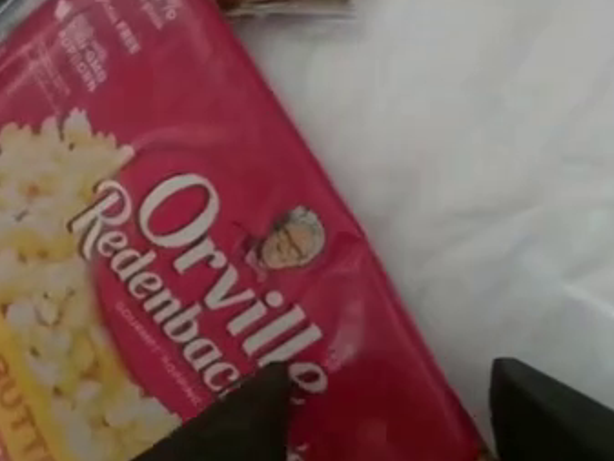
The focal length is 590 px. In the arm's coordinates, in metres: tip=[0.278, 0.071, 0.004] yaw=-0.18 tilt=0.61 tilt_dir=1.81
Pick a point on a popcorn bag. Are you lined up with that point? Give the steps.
Popcorn bag: pixel (115, 232)
Where the gripper would land if it went straight down: (387, 380)
Gap right in the image ≈ -0.051 m
Gap up in the image ≈ 0.029 m
Image right, in the arm's axes = (cos(yaw), sin(yaw)) = (cos(-0.18), sin(-0.18)) = (0.984, -0.179)
Image up, in the arm's axes = (-sin(yaw), cos(yaw)) = (0.179, 0.984)
Move = gap right × image right + gap up × image up = -0.051 × (0.984, -0.179) + 0.029 × (0.179, 0.984) = (-0.045, 0.038) m
Goal = tip + move = (0.278, 0.071) + (-0.045, 0.038) = (0.233, 0.109) m
Distance to move = √((-0.045)² + 0.038²) = 0.059 m
Lined up (within 0.02 m)? 0.059 ≥ 0.02, so no
